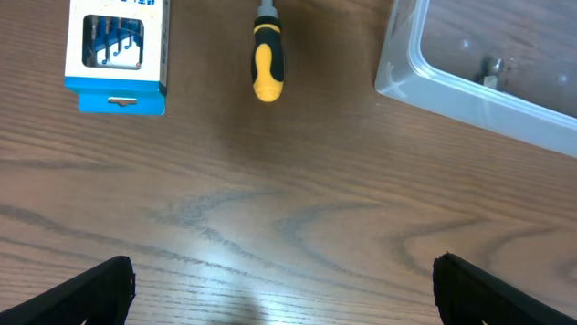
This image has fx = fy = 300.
Between pixel (81, 137) and pixel (513, 256), the one closer to the camera is pixel (81, 137).
The distance of pixel (498, 293) from pixel (81, 137) is about 31.3 cm.
Between pixel (242, 173) and pixel (176, 215), the distance is 7.2 cm.
For pixel (498, 293) versus pixel (176, 215), the deeper object is pixel (176, 215).
Seen from the camera, pixel (242, 173) lies at a depth of 28.2 cm.
From the viewpoint of this photo, pixel (456, 64) is 30.8 cm away.
Pixel (378, 189) appears at a camera distance of 29.6 cm.
